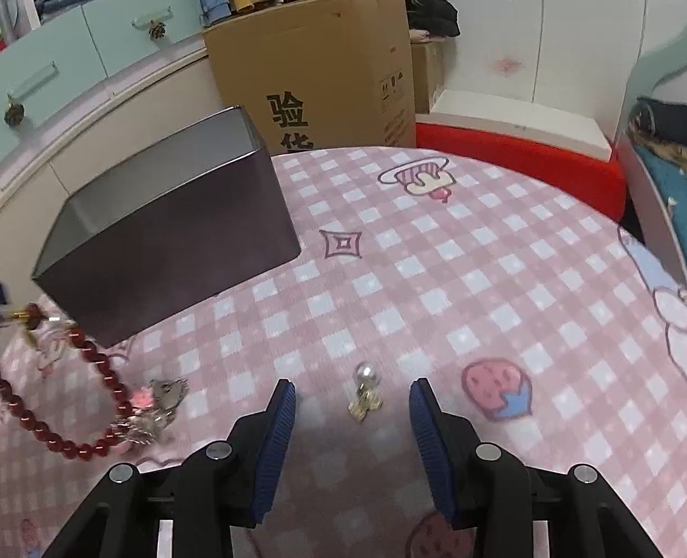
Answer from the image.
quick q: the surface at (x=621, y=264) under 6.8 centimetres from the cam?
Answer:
no
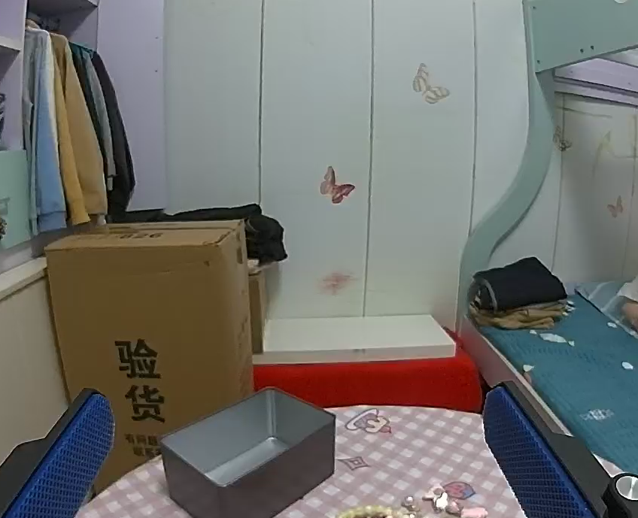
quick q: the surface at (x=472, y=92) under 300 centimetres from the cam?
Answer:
yes
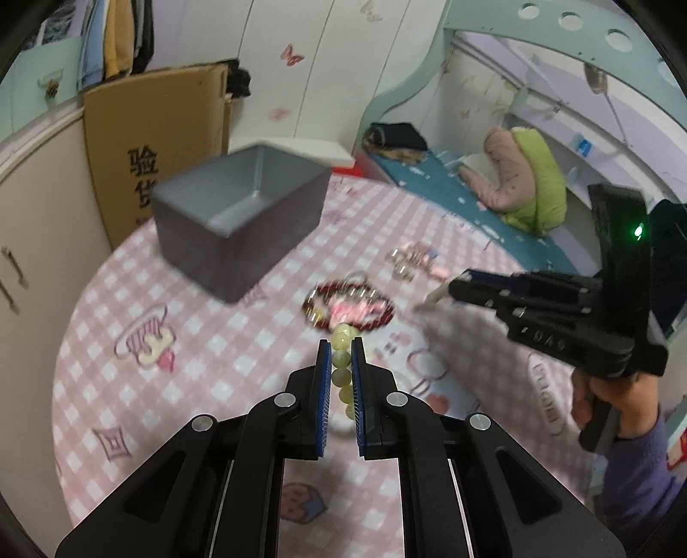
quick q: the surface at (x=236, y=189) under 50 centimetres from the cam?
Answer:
yes
